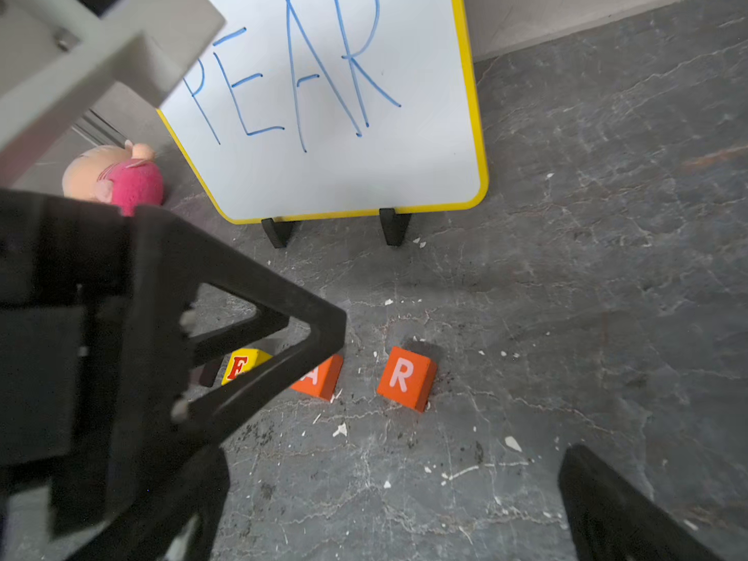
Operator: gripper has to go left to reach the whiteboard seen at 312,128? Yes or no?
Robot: Yes.
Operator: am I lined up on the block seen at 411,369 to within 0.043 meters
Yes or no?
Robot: No.
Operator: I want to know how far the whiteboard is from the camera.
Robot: 0.268 meters.
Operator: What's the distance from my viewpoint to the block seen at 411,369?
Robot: 0.217 meters.
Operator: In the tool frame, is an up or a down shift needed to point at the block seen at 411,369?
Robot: Down.
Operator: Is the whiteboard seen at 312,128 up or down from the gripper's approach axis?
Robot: Up.
